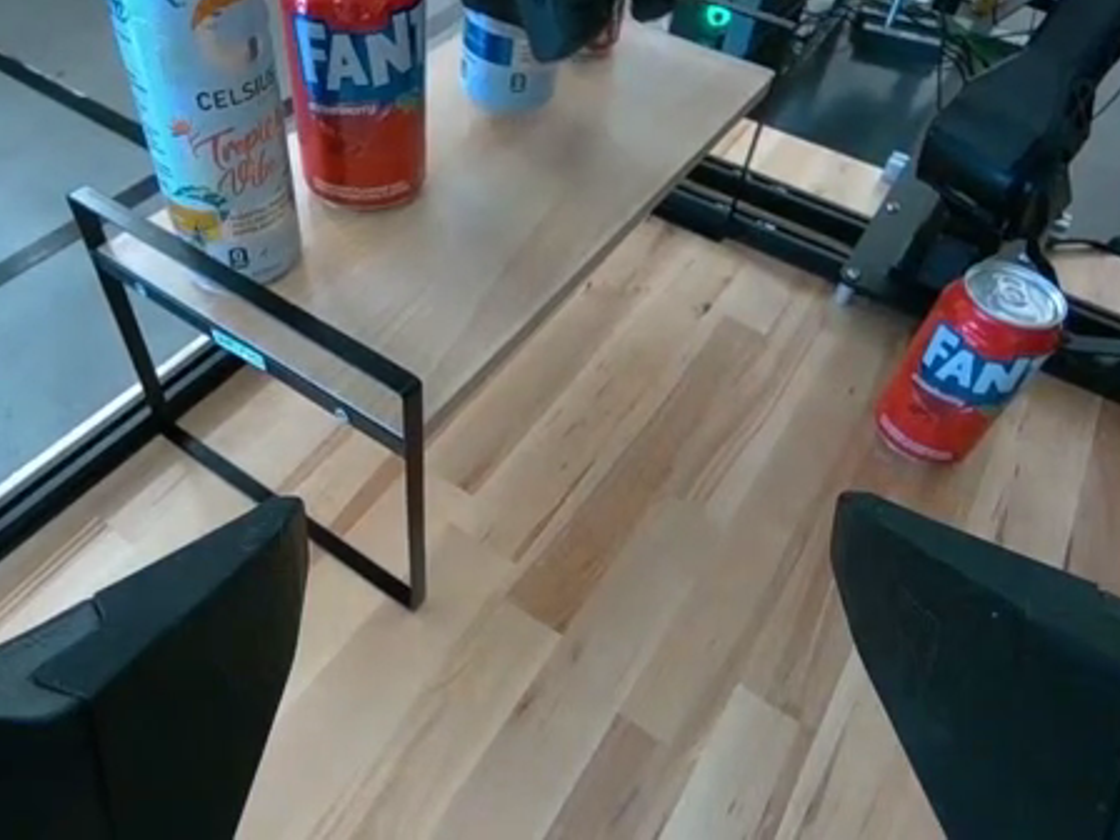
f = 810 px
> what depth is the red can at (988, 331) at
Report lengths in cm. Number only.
44.4
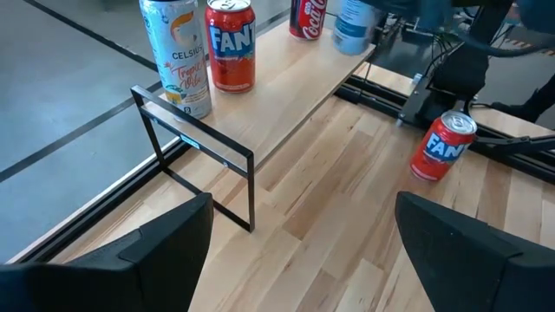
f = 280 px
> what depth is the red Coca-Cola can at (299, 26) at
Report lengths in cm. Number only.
52.5
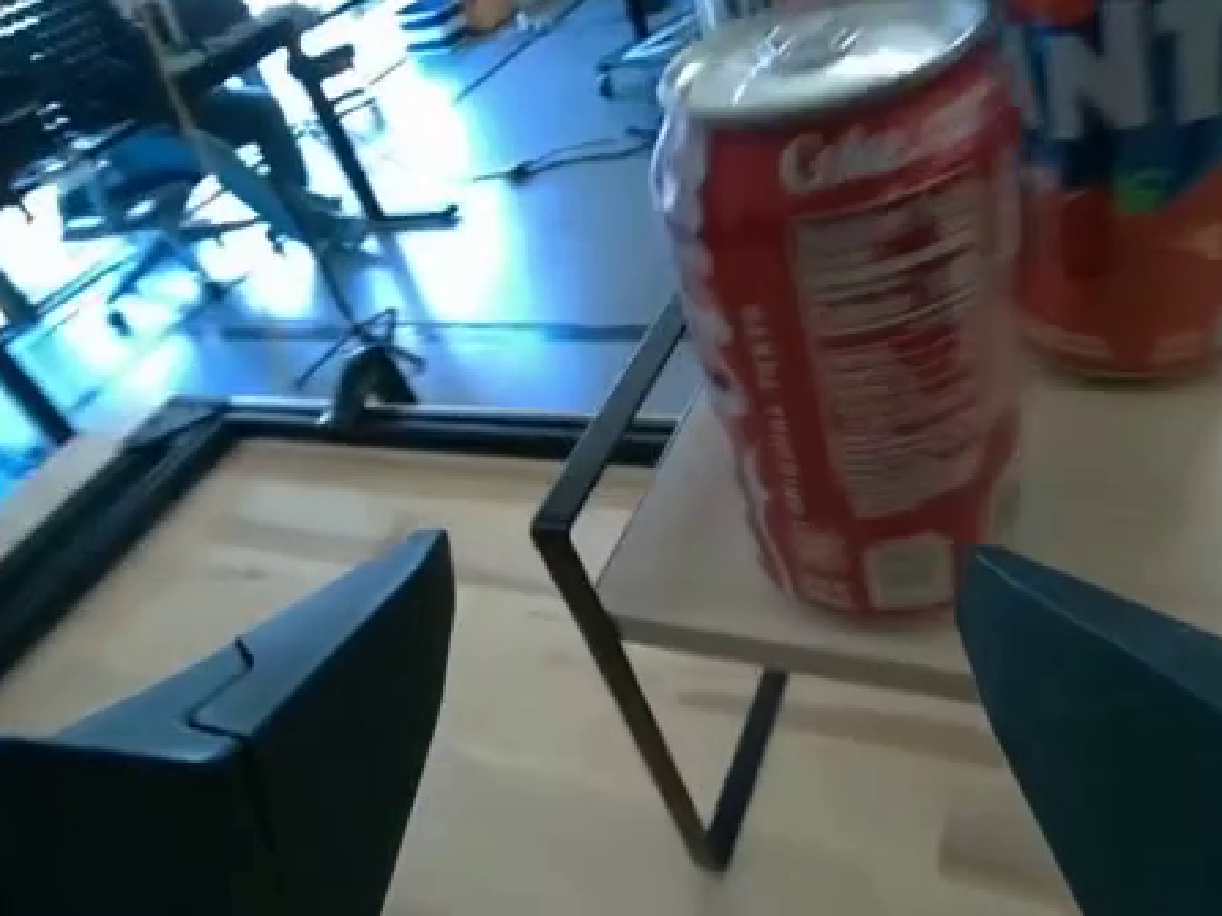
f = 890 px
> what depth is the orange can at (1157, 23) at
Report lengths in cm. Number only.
18.3
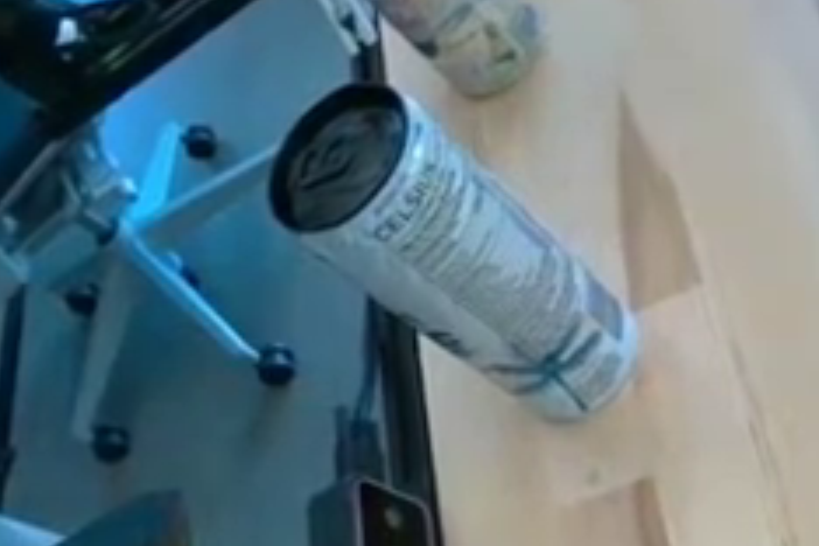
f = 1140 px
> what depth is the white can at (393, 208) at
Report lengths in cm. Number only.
34.6
